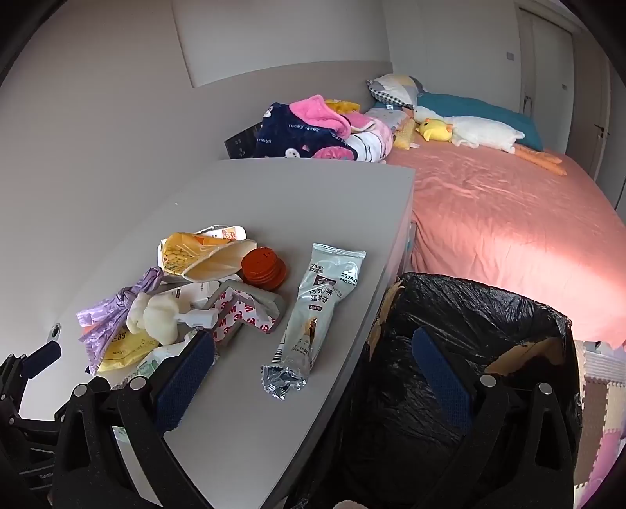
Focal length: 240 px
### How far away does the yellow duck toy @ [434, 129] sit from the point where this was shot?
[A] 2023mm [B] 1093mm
[B] 1093mm

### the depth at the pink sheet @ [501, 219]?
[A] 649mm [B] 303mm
[A] 649mm

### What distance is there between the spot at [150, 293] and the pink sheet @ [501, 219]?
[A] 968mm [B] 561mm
[A] 968mm

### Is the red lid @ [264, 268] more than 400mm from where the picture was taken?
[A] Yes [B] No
[B] No

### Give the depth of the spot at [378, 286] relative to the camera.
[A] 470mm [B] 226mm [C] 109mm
[B] 226mm

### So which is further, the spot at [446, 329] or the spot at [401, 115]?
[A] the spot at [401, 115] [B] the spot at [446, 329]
[A] the spot at [401, 115]

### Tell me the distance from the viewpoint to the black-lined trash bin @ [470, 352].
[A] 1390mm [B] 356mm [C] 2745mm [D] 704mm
[B] 356mm

